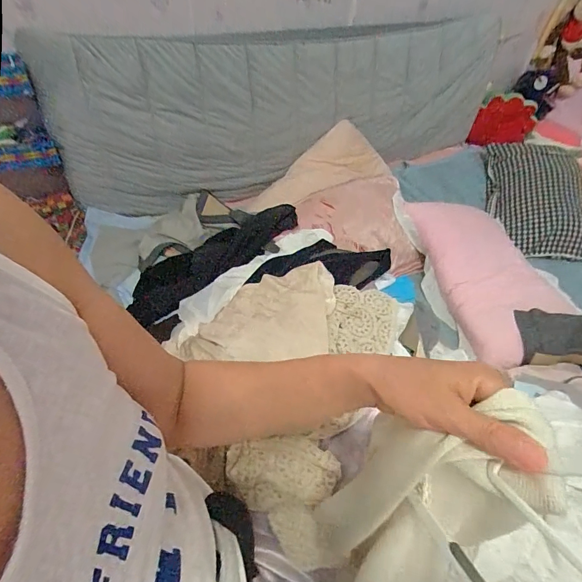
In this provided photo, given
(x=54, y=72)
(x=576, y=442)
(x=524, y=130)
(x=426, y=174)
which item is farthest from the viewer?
(x=524, y=130)

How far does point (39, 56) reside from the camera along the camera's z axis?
0.966 meters

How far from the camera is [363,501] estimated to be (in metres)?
0.356

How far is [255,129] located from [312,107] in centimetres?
23.2

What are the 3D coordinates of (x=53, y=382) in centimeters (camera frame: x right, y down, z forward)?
(-12.9, 5.0, 20.2)

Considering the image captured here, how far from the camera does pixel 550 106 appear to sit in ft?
6.489

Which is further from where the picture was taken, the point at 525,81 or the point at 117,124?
the point at 525,81

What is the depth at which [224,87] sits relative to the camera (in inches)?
48.04

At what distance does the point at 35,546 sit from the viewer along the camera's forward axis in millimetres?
177

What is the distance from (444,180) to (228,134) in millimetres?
988

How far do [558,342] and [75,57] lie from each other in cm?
152.4

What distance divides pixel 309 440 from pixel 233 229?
2.418ft

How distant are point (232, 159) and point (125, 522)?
1.294 meters

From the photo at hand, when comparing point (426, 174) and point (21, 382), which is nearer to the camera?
point (21, 382)

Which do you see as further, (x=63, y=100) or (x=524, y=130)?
(x=524, y=130)

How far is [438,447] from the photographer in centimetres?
25.9

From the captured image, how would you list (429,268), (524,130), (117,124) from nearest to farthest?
(117,124), (429,268), (524,130)

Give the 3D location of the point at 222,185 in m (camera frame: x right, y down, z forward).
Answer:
(-0.259, -0.400, 1.412)

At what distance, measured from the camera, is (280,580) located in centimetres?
67.7

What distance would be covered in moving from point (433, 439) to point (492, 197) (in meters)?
1.659

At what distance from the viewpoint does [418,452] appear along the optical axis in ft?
0.915

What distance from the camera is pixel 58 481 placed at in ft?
0.640

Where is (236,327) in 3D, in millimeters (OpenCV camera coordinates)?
(-117, 79, 794)
